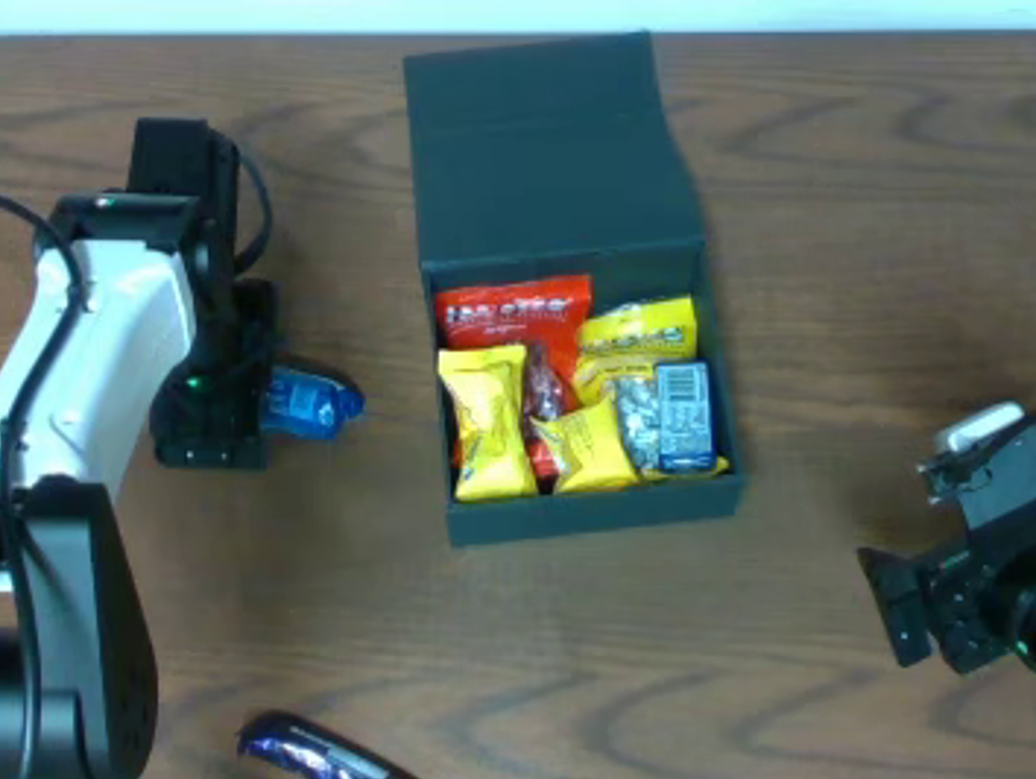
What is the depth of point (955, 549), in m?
0.712
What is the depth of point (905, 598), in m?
0.721
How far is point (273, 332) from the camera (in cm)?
84.5
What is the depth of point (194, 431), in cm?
81.7
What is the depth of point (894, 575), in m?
0.713
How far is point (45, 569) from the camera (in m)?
0.483
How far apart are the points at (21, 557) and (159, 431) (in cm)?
34.5
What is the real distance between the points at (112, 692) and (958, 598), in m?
0.427
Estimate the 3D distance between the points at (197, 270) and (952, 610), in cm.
42.4
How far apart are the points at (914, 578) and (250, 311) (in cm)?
43.3
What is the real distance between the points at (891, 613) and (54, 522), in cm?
43.5
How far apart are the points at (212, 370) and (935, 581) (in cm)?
42.4
